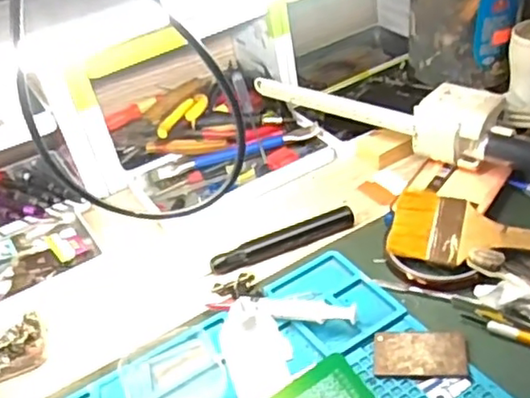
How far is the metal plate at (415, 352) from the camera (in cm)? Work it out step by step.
Opposite edges: (373, 355), (467, 355)
Physical size across the line of sight ~ 6.3 cm
Apparent size = 467 - 373 = 94 px
Focal length ~ 650 px
Distance from the camera = focal length * physical size / apparent size = 650 * 6.3 / 94 = 43.6 cm
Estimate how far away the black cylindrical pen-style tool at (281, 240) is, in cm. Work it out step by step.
Opposite edges: (209, 268), (353, 215)
Physical size across the line of sight ~ 12.7 cm
Apparent size = sqrt((353 - 209)**2 + (268 - 215)**2) = 153 px
Distance from the camera = focal length * physical size / apparent size = 650 * 12.7 / 153 = 54.0 cm
